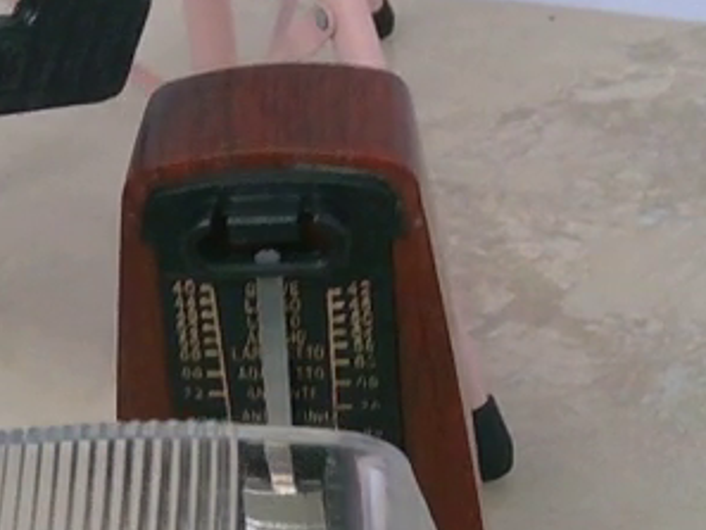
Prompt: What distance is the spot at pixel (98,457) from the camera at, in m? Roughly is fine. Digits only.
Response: 0.07

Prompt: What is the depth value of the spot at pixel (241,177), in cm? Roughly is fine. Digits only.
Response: 12

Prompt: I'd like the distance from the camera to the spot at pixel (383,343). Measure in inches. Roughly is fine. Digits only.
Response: 5

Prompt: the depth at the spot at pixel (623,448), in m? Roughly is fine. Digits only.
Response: 0.33

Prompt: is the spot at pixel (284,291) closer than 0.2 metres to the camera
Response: yes

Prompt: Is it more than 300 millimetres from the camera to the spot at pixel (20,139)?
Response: yes

